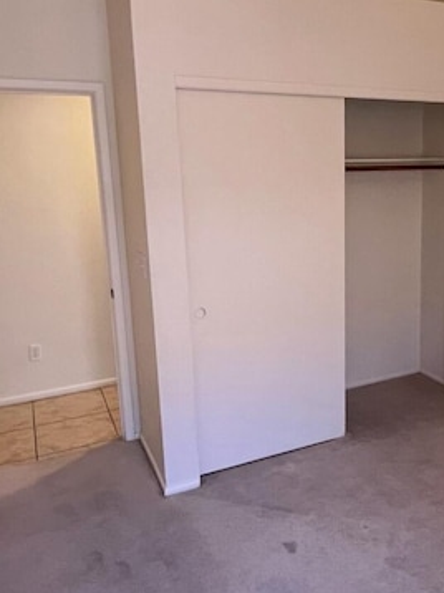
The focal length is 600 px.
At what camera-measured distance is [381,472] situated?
3.20 metres

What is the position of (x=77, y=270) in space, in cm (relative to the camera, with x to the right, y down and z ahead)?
(-100, -20, 468)

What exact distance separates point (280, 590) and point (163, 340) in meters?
1.25

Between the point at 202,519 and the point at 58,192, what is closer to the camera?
the point at 202,519

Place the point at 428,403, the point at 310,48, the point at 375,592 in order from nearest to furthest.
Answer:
the point at 375,592 < the point at 310,48 < the point at 428,403

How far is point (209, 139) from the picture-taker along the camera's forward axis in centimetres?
299

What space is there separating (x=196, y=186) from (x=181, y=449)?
1335 millimetres

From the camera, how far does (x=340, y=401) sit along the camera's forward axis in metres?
3.60

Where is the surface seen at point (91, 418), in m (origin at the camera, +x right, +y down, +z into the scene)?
(-0.81, 0.80, 4.31)

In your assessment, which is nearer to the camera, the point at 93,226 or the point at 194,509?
the point at 194,509

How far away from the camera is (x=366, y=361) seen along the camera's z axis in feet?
14.5

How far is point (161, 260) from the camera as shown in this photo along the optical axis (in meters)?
2.98

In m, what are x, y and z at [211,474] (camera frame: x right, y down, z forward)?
(-0.02, 0.96, 3.39)

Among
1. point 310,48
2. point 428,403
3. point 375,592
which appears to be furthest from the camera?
point 428,403

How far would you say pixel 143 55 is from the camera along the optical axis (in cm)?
276

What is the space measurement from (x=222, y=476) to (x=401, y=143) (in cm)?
258

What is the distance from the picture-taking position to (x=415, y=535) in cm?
266

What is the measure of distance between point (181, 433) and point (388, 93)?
7.02ft

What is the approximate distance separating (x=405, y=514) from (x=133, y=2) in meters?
2.66

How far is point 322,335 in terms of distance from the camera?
3466mm

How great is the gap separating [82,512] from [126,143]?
72.6 inches

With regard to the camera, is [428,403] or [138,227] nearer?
[138,227]

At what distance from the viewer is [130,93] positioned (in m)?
2.94
